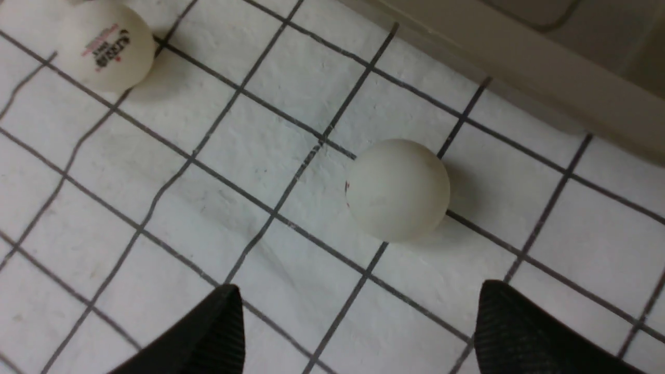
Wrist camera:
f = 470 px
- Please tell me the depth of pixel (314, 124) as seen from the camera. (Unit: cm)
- 21.5 cm.
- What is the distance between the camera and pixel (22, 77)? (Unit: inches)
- 9.5 in.
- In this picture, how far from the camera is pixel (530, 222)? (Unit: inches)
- 7.7 in.
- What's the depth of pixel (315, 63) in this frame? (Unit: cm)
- 22.3 cm.
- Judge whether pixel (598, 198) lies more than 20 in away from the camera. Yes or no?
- No.
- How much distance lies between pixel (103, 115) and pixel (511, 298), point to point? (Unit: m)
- 0.208 m.
